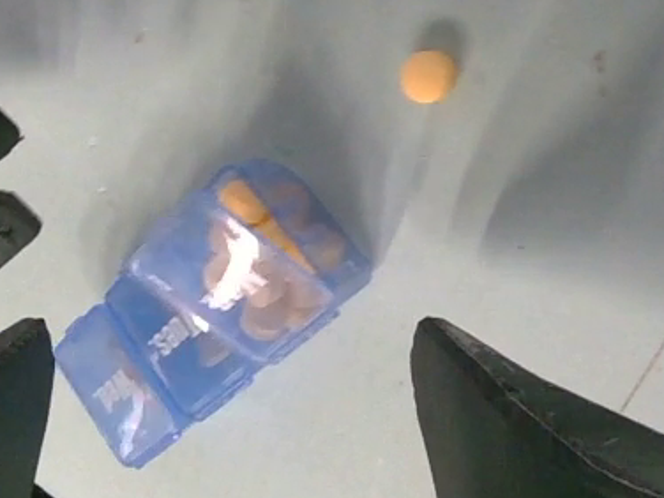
Who's closer to the camera, the spot at [569, 43] or the box seen at [159, 350]?

The spot at [569, 43]

How long would a straight line from the spot at [73, 2] to the spot at [78, 447] be? Round it.

About 5 inches

What is the true 3D distance from the spot at [648, 361] to the box seen at [159, 350]? Round it.

About 4 inches

If I'm looking through this camera, how far away is the spot at [73, 2]? Round it.

About 8 inches

How far is the spot at [648, 361] from me, looking through this camera? Round it.

About 6 inches

Depth ordering question: the spot at [115, 497] in front of the spot at [216, 225] relative to the camera?

No

Range to the spot at [78, 447]? Round it.

About 9 inches

please estimate depth for the spot at [152, 138]
Round it.

About 8 inches

